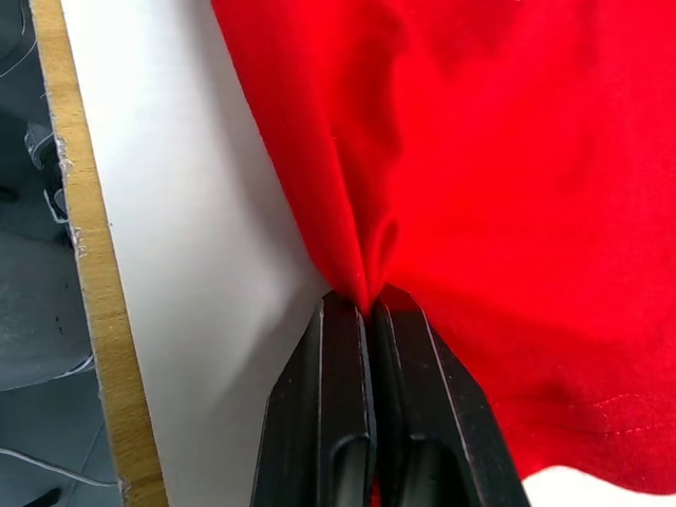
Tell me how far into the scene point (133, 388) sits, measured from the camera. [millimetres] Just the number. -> 85
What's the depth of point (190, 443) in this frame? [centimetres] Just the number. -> 8.5
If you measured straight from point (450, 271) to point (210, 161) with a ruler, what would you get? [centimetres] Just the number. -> 6.5
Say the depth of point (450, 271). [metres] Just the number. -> 0.098
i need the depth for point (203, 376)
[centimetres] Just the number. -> 8.8
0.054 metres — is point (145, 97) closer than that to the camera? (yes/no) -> No.
